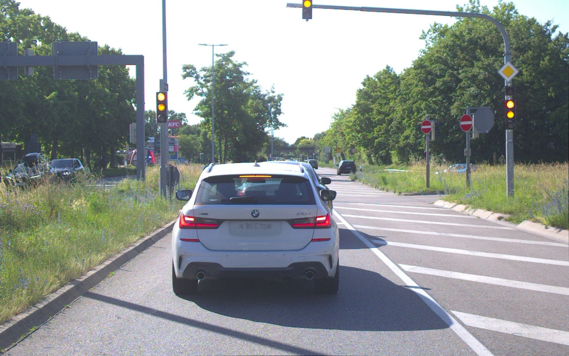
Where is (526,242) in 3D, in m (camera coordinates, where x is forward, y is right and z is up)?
(18.81, 4.51, -1.25)

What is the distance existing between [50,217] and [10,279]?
7157mm

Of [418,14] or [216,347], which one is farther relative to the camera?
[418,14]

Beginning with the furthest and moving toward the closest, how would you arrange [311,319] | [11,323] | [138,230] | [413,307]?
1. [138,230]
2. [413,307]
3. [311,319]
4. [11,323]

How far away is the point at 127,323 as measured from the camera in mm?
9467

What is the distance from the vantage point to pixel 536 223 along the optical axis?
2244 cm

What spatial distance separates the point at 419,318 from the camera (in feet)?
32.1

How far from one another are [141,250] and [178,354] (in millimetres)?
7964

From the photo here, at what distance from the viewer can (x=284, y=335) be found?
8.85 meters

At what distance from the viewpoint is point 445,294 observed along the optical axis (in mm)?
11559

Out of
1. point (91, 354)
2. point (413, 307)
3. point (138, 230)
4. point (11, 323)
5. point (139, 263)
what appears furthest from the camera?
point (138, 230)

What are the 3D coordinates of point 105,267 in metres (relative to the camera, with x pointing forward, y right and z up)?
(13.23, -2.31, -1.20)

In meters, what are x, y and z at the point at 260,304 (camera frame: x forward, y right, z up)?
(10.76, -0.24, -1.37)

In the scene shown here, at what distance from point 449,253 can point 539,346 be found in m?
8.10

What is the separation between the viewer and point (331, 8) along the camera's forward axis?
27263 mm

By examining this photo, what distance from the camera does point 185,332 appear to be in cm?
893

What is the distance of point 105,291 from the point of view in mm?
11552

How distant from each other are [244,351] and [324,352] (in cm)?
64

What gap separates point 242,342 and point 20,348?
181cm

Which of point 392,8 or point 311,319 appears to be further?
point 392,8

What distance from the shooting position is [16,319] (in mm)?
8824

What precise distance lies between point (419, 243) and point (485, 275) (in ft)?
15.9

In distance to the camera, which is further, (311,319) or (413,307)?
(413,307)
